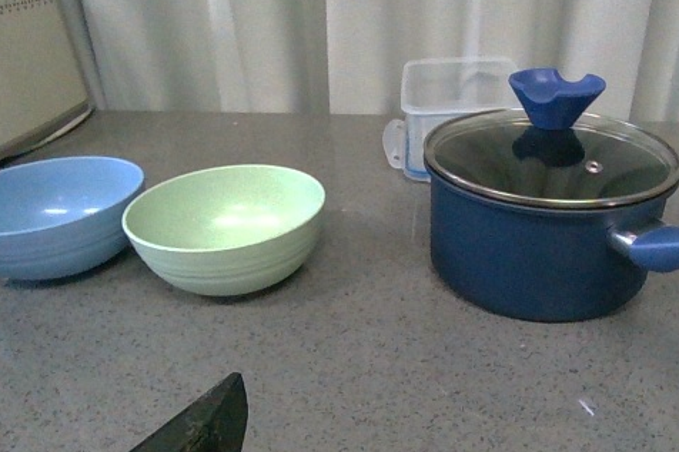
is the gripper right of the green bowl near (228,230)
Yes or no?
yes
What's the along-axis gap between the gripper tips and the blue bowl near (47,240) in centimeters? Digits only.
24.5
From the tips of the fingers, how far forward along the approach axis is the green bowl near (228,230) in centimeters? Digits only.
31.7
Checking alignment with the blue bowl near (47,240): does the arm go left or right?
left
